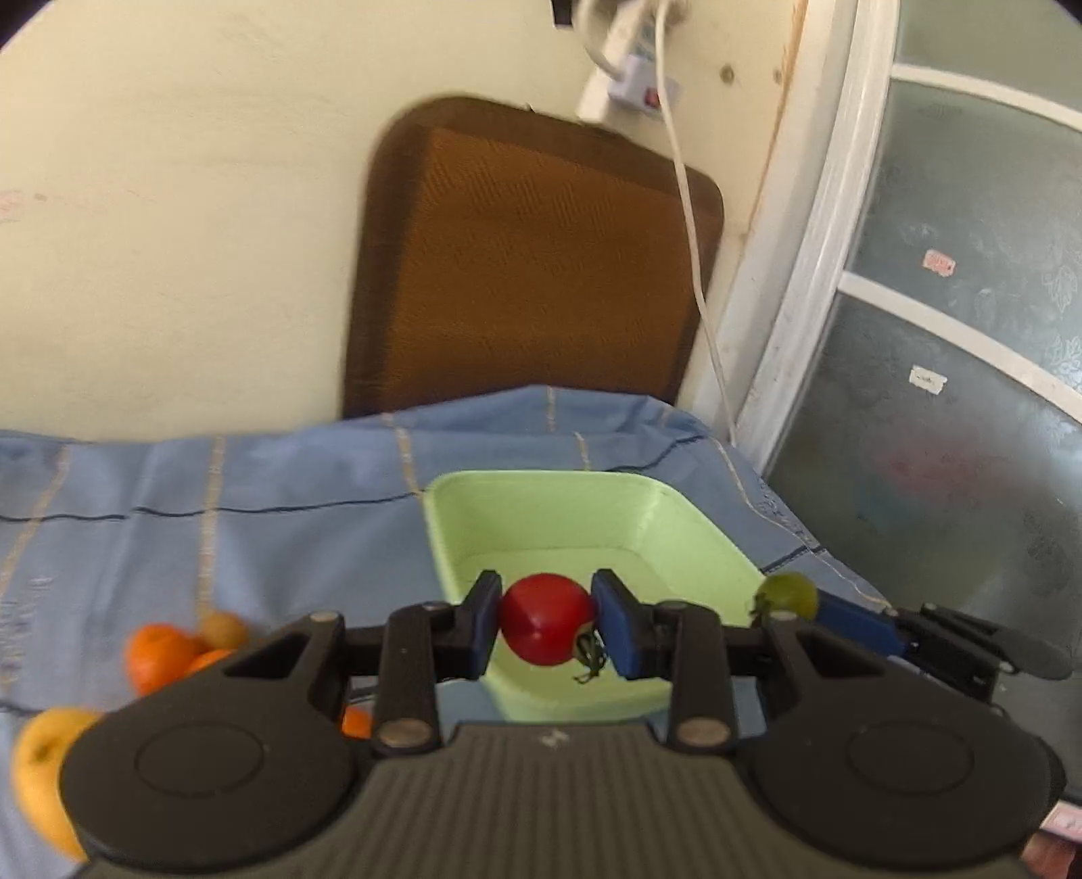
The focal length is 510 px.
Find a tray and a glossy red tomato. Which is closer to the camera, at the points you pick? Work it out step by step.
Tray: at (562, 508), depth ~ 33.4 cm
Glossy red tomato: at (546, 619), depth ~ 13.1 cm
Depths: 13.1 < 33.4
Closer to the camera: glossy red tomato
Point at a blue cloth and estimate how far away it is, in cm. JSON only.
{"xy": [237, 514], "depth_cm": 28.7}
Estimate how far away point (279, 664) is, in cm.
7.7
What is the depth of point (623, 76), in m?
0.30
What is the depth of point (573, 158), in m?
0.36
